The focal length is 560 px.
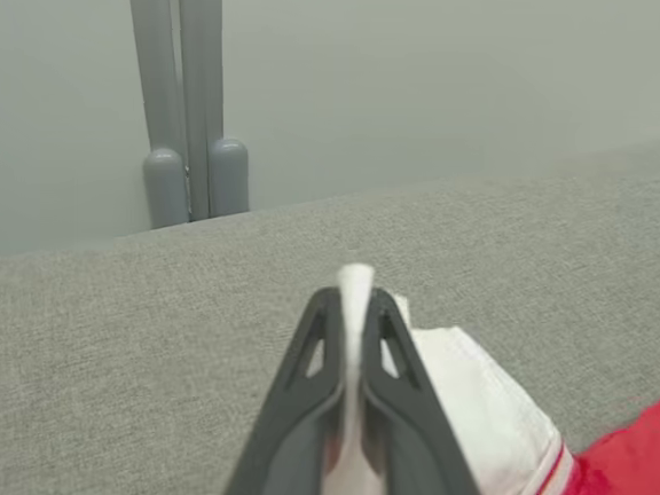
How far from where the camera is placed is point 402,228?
31.3 cm

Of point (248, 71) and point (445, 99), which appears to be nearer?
point (248, 71)

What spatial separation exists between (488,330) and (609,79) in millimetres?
694

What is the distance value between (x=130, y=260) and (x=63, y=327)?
0.173 feet

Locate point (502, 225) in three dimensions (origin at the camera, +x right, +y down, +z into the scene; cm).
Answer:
(9.9, -1.3, 32.2)

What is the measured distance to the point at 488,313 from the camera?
0.255 metres

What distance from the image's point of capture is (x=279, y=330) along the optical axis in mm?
236

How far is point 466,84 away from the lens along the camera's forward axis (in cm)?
68.2

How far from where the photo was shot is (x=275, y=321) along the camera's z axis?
0.240 m

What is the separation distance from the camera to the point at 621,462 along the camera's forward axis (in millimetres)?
191

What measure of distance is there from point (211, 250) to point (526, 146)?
0.639 m

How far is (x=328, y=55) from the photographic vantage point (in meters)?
0.580

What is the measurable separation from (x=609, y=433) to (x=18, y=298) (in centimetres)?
25.3

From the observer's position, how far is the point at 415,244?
0.298m

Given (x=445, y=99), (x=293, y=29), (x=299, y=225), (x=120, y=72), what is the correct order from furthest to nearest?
(x=445, y=99)
(x=293, y=29)
(x=120, y=72)
(x=299, y=225)

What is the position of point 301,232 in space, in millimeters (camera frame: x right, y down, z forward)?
(-15, -8, 303)

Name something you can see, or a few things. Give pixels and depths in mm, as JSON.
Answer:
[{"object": "grey post", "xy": [203, 56], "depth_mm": 530}]

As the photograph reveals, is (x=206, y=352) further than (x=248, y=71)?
No
